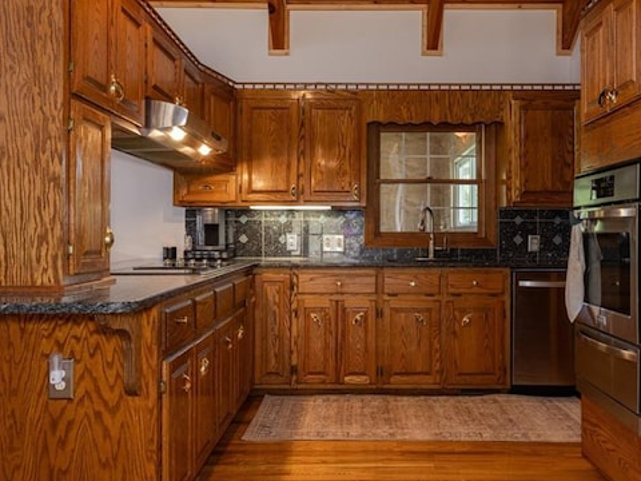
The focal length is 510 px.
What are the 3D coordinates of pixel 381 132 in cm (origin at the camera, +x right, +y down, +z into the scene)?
(51, -90, 425)

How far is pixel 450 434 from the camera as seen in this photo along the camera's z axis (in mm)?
2901

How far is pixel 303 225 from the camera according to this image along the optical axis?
425cm

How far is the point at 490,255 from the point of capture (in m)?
4.13

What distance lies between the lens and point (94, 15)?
2.02 m

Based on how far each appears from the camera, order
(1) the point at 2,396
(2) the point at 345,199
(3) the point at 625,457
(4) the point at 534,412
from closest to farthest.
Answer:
1. (1) the point at 2,396
2. (3) the point at 625,457
3. (4) the point at 534,412
4. (2) the point at 345,199

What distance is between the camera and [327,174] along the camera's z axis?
393cm

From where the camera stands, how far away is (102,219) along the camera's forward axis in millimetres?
2122

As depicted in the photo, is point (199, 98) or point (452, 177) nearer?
point (199, 98)

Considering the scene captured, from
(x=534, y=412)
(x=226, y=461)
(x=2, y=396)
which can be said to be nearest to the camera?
(x=2, y=396)

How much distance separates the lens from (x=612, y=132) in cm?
222

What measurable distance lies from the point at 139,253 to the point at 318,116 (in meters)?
1.78

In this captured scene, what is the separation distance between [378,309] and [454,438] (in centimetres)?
110

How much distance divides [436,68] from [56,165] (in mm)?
3225

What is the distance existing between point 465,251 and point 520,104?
1229 millimetres

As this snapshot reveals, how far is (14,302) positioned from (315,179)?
100 inches

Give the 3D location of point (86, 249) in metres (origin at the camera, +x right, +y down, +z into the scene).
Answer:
(-0.88, 0.03, 1.99)

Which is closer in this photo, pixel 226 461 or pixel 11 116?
pixel 11 116

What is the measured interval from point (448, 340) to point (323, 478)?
1.60 metres

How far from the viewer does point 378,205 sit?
4272 mm

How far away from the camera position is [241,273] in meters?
3.33

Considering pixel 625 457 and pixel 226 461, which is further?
pixel 226 461

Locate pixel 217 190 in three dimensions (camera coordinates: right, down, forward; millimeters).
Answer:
(-790, -386, 3993)
